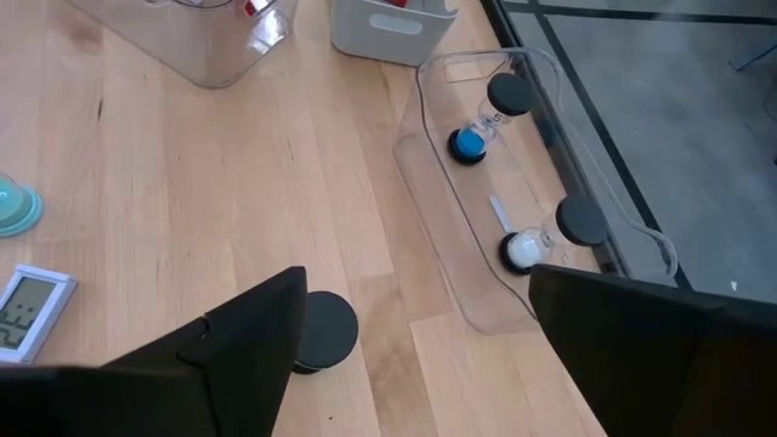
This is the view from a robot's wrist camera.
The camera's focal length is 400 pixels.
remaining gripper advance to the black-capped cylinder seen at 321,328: 10.5 centimeters
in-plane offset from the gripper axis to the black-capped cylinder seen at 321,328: left: 5.1 centimeters, then down: 9.2 centimeters
